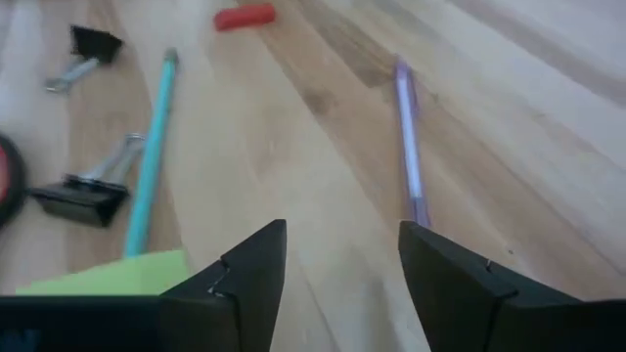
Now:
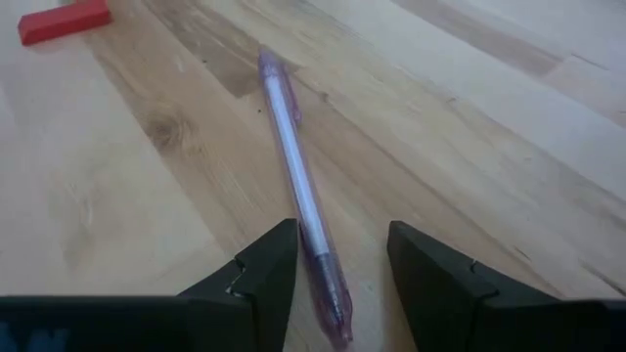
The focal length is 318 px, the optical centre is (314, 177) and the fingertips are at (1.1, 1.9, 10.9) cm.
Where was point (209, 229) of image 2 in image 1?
[349, 166]
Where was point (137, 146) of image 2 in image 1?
[298, 109]
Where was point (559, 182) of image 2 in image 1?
out of view
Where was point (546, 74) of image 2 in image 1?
out of view
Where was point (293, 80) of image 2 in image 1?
[416, 84]
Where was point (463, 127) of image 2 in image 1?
[548, 137]
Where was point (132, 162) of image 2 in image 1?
[295, 118]
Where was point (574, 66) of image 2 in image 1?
out of view
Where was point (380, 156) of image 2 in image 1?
[477, 146]
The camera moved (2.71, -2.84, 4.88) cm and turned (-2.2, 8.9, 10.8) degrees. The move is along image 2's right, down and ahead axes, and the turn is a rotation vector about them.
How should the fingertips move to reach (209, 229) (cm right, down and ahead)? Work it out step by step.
In image 1: (349, 166)
Lens distortion: small
With the camera's turn undone = (349, 166) rotated by (2.2, -8.9, -10.8) degrees = (296, 152)
Parallax in x = 296 - 209 = 87 px
Pixels from centre = 296 - 314 = -18 px
Depth = (focal length * move right - pixels from centre * move ahead) / parallax = (318 * 2.71 - (-18) * 4.88) / 87 = (861.78 - (-87.84)) / 87 = 949.62 / 87 = 10.9 cm
Right of the camera = (x - centre x) * depth / focal length = (209 - 314) * 10.9 / 318 = -3.6 cm
Down from the camera = (y - centre y) * depth / focal length = (229 - 177) * 10.9 / 318 = 1.8 cm
From the fingertips = (right, down, depth) - fingertips = (-3.6, 1.8, 10.9) - (1.1, 1.9, 10.9) = (-4.7, -0.1, 0.0) cm
Between the fingers? maybe
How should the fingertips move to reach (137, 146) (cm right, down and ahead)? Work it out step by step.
In image 1: (298, 109)
Lens distortion: small
With the camera's turn undone = (298, 109) rotated by (2.2, -8.9, -10.8) degrees = (233, 104)
Parallax in x = 233 - 137 = 96 px
Pixels from centre = 233 - 314 = -81 px
Depth = (focal length * move right - pixels from centre * move ahead) / parallax = (318 * 2.71 - (-81) * 4.88) / 96 = (861.78 - (-395.28)) / 96 = 1257.06 / 96 = 13.1 cm
Right of the camera = (x - centre x) * depth / focal length = (137 - 314) * 13.1 / 318 = -7.3 cm
Down from the camera = (y - centre y) * depth / focal length = (146 - 177) * 13.1 / 318 = -1.3 cm
From the fingertips = (right, down, depth) - fingertips = (-7.3, -1.3, 13.1) - (1.1, 1.9, 10.9) = (-8.4, -3.2, 2.2) cm
Between the fingers? no
